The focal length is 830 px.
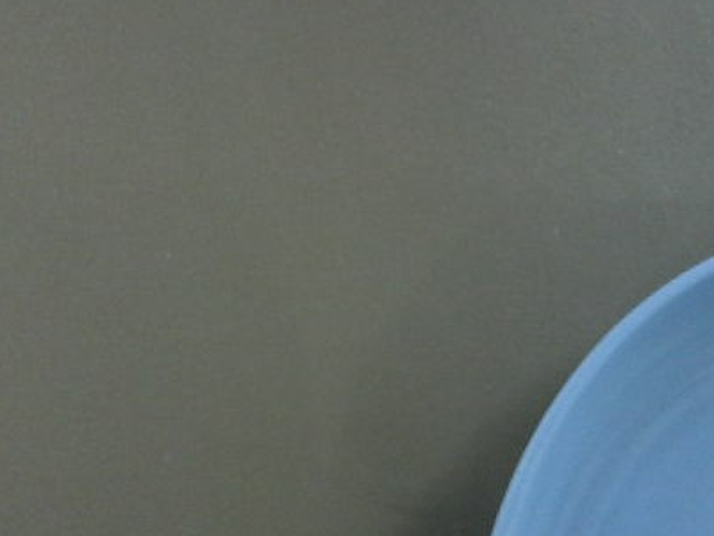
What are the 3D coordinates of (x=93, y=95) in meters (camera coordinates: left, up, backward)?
(0.058, 0.038, -0.189)

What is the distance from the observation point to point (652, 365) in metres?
0.181

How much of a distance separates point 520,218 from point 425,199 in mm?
24

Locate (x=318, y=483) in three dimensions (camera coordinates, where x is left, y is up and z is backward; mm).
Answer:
(8, -46, -178)

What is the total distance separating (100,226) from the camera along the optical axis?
0.183 metres

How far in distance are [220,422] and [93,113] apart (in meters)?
0.074

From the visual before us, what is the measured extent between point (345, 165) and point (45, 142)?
65 millimetres

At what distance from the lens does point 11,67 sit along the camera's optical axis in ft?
0.617

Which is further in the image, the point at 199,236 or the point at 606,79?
the point at 606,79

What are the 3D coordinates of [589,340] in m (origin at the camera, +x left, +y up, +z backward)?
(-0.056, -0.017, -0.195)

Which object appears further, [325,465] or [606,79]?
[606,79]

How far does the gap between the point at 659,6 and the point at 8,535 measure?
0.647 ft

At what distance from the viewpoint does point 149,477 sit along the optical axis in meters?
0.174

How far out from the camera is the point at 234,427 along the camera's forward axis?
17.9 centimetres

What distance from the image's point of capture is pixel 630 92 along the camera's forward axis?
0.682ft

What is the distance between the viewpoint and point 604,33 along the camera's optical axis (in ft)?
0.690

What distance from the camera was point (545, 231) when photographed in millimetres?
198

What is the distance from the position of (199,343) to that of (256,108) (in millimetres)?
56

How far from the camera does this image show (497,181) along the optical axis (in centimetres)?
19.8

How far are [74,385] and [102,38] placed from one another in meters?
0.077

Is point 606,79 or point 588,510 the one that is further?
point 606,79
